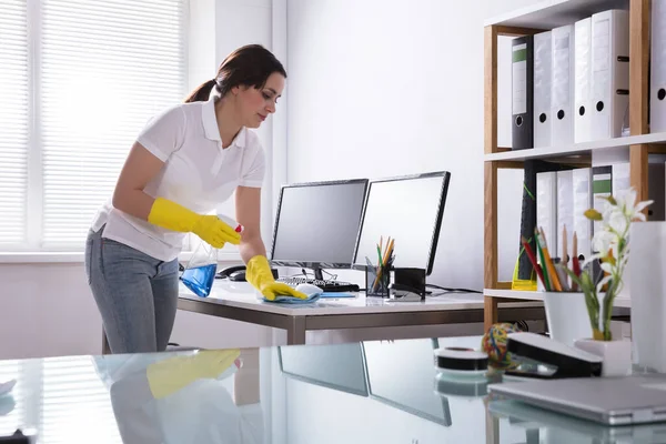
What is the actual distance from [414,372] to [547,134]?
3.49ft

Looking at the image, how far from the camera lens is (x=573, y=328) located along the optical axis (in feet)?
3.54

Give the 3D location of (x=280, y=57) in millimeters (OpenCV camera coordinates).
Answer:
(-267, -834, 4258)

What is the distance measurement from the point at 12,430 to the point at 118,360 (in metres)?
0.42

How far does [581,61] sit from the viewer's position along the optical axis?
6.07ft

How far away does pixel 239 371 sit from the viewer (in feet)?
3.45

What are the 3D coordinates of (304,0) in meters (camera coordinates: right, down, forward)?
(-0.14, -1.07, 4.09)

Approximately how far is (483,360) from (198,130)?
156cm

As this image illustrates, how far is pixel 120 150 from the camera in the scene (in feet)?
14.0

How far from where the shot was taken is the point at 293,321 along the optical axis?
7.02ft

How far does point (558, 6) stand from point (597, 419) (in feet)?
4.51

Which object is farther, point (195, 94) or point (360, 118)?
point (360, 118)

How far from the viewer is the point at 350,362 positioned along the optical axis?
1.17 metres

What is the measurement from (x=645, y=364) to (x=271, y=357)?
50cm

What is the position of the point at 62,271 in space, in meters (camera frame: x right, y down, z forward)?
(-1.26, 0.23, 3.93)

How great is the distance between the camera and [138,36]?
432 cm

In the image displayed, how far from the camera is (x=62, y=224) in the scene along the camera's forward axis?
13.6 ft

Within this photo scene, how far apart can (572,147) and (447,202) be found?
118cm

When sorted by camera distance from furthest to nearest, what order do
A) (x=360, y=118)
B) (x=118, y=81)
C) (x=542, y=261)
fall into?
1. (x=118, y=81)
2. (x=360, y=118)
3. (x=542, y=261)

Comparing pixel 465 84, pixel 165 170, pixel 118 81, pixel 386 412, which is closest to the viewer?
pixel 386 412

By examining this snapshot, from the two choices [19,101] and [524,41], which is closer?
[524,41]

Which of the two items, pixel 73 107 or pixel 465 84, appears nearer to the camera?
pixel 465 84

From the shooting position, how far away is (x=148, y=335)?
7.53ft
